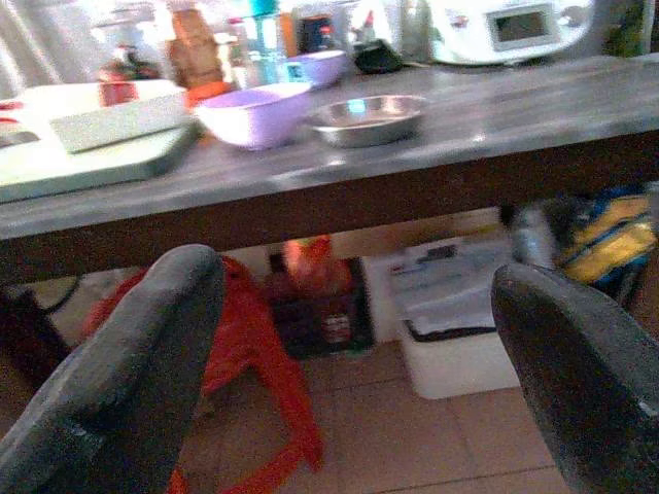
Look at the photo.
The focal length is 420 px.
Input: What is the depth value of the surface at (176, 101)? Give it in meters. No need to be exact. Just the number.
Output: 0.60
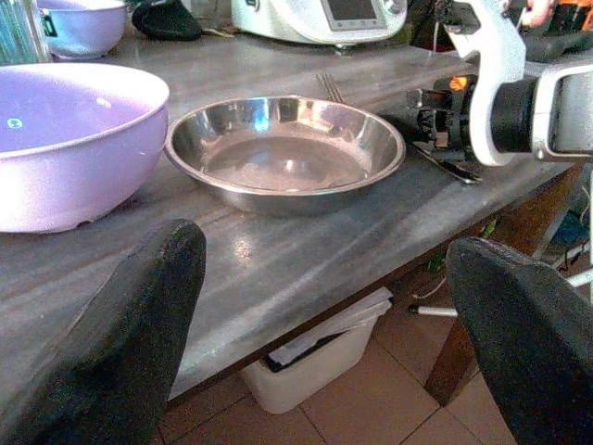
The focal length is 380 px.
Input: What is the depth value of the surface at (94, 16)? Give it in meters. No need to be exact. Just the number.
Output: 0.45
